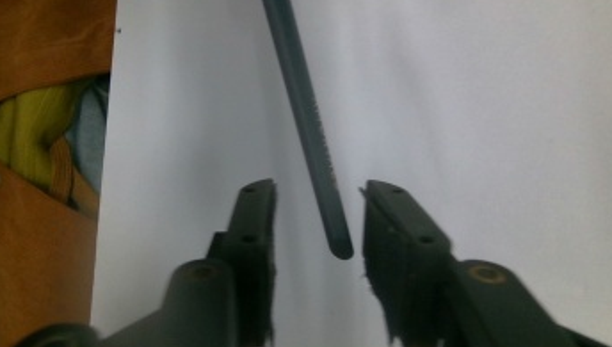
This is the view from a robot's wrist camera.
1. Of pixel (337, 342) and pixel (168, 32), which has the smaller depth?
Pixel (337, 342).
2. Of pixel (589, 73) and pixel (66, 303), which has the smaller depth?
Pixel (589, 73).
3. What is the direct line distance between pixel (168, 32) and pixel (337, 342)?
149 millimetres.
